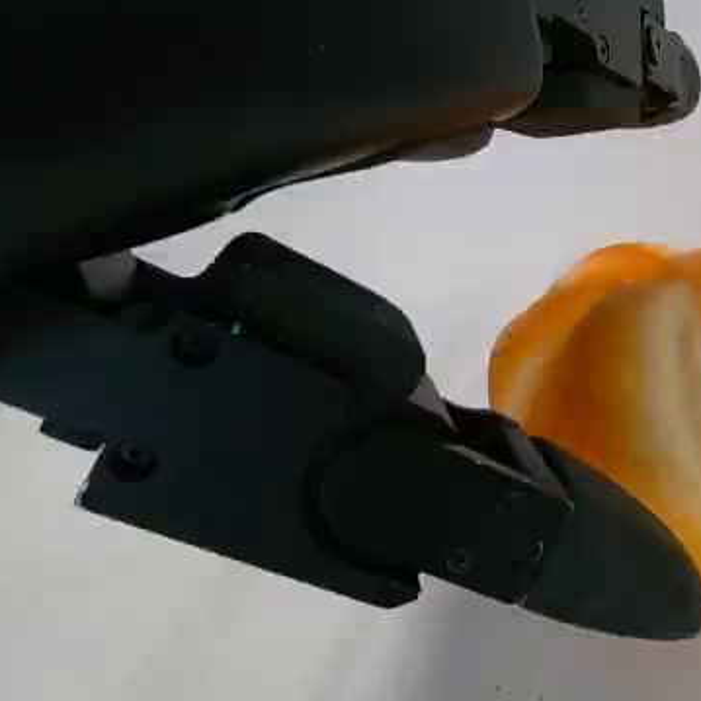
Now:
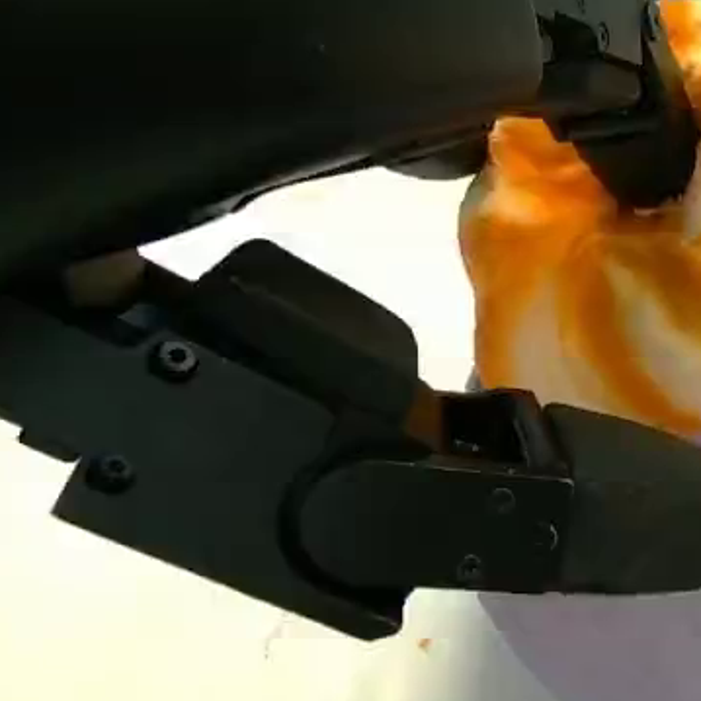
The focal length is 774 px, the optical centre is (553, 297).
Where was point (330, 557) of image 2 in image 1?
on the gripper
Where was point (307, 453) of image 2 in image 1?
on the gripper
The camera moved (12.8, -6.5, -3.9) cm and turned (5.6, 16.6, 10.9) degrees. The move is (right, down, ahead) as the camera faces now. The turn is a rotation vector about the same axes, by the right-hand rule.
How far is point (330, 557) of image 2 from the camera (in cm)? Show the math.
Match in image 1: it moves with the camera, so can't triangulate
Estimated depth ≈ 8.5 cm
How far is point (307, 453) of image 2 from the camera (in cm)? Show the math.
Match in image 1: it moves with the camera, so can't triangulate
Estimated depth ≈ 8.4 cm
